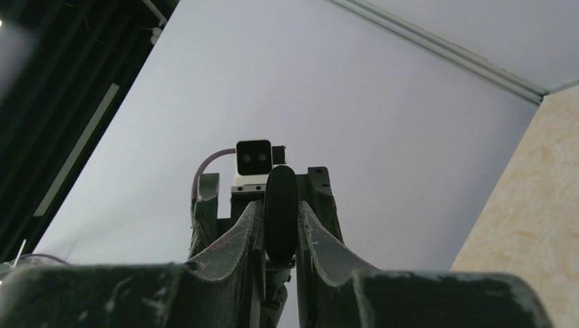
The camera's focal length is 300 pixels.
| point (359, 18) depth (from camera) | 0.76 m |
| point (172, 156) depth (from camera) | 0.77 m |
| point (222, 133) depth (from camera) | 0.77 m |
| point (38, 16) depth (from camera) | 1.58 m |
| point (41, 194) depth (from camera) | 2.01 m |
